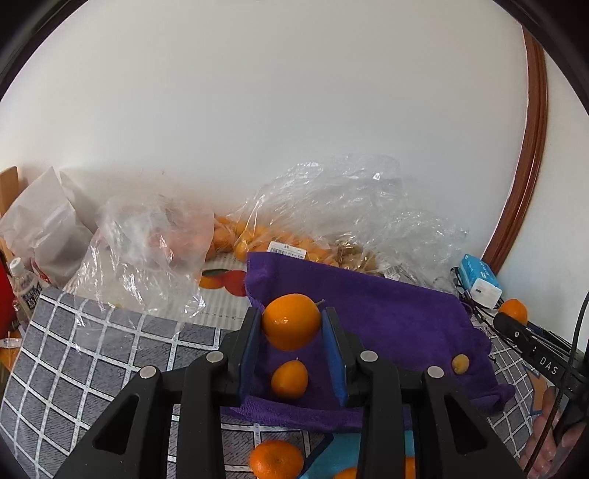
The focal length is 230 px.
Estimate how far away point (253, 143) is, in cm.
34.4
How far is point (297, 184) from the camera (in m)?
0.338
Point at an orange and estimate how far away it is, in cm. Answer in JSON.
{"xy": [291, 320], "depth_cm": 10.4}
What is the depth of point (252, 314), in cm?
10.7
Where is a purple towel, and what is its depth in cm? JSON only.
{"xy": [414, 326], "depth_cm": 28.6}
